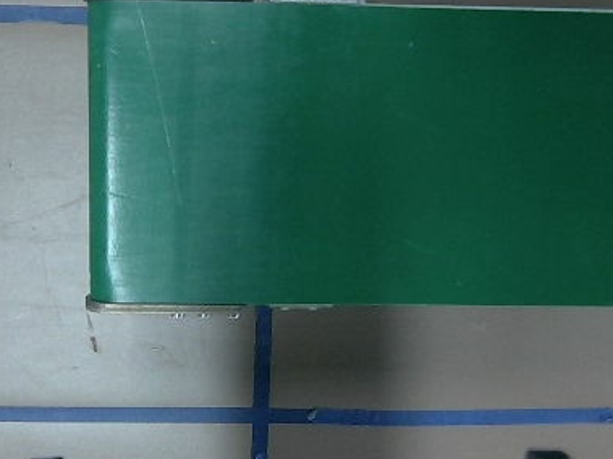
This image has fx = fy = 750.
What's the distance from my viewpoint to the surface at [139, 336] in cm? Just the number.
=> 45.1
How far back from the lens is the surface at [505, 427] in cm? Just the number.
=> 49.0
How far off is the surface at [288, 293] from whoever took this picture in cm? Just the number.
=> 38.1
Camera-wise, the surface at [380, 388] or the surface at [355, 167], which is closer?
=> surface at [355, 167]
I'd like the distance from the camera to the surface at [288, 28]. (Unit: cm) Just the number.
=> 36.2
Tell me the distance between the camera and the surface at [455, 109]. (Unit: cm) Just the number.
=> 38.0
